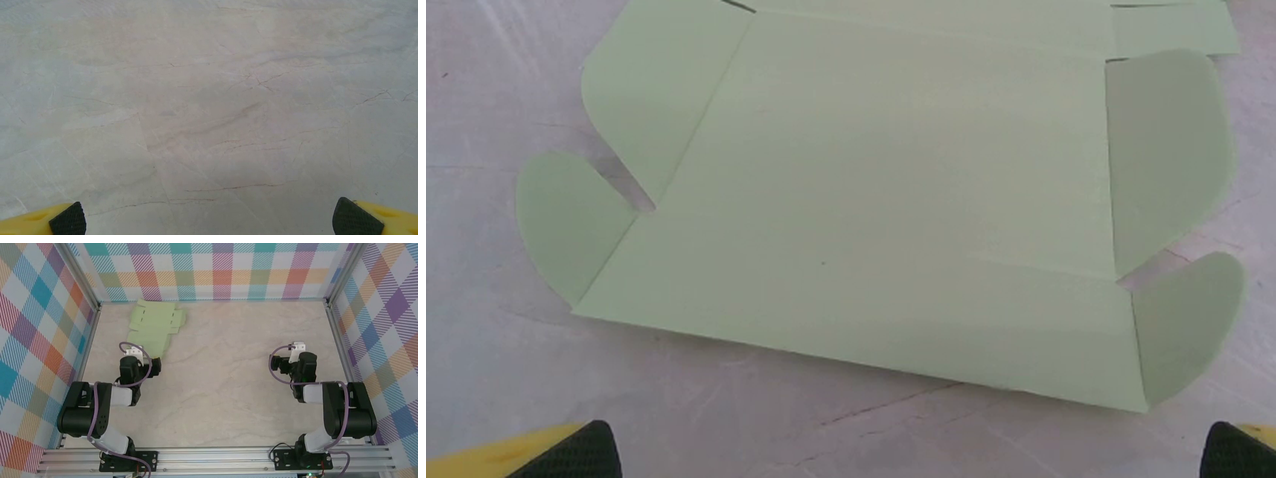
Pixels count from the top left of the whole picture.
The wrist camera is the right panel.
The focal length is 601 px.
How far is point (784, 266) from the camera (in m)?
0.17
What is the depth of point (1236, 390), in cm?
15.6
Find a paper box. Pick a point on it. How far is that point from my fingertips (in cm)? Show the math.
Where the fingertips would meet: at (910, 458), depth ≈ 9.3 cm
Paper box: at (913, 170), depth ≈ 19.6 cm
Ahead = object depth - fingertip depth = 19.6 - 9.3 = 10.3 cm
Right of the fingertips ≈ 0.2 cm
Down from the fingertips ≈ -5.5 cm
Straight-line distance = √(ahead² + right² + down²) = √(10.3² + 0.2² + (-5.5)²) = 11.7 cm
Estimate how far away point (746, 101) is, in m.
0.21
